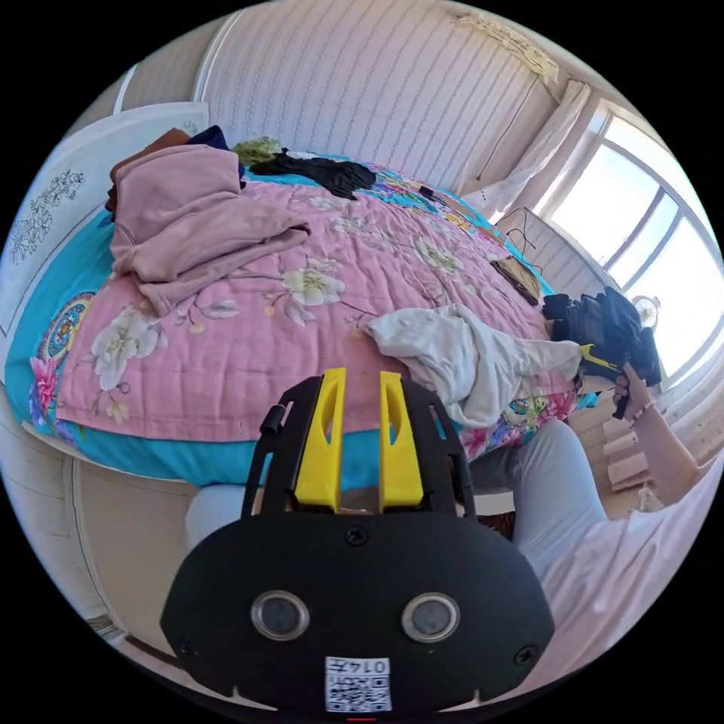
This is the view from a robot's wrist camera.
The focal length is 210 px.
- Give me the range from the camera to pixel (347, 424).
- About 30.2 centimetres from the camera.
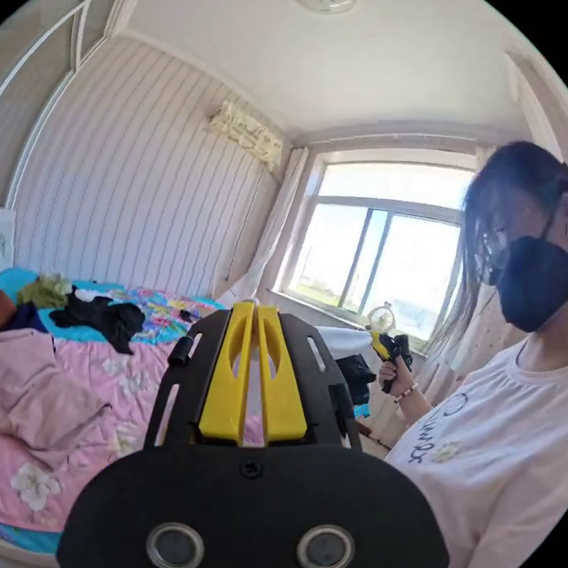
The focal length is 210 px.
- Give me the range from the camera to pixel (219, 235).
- About 284.1 centimetres from the camera.
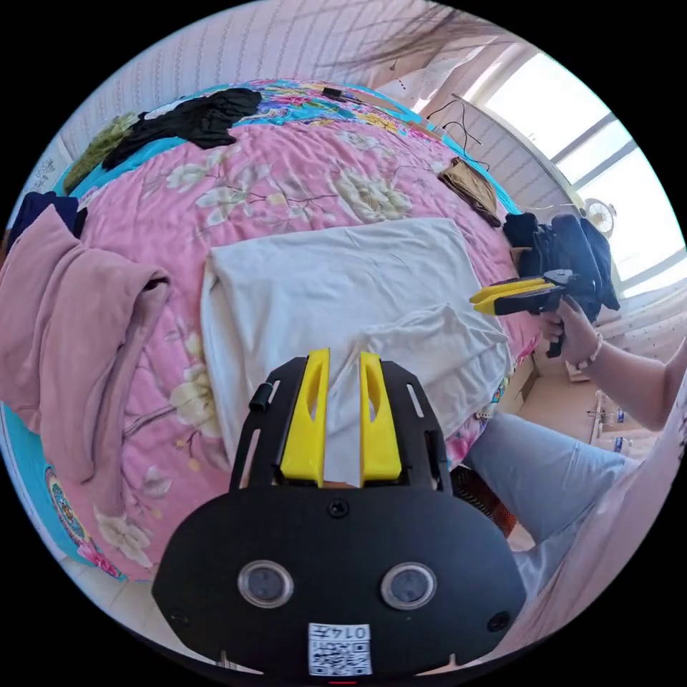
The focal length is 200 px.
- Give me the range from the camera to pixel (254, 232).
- About 28.8 centimetres from the camera.
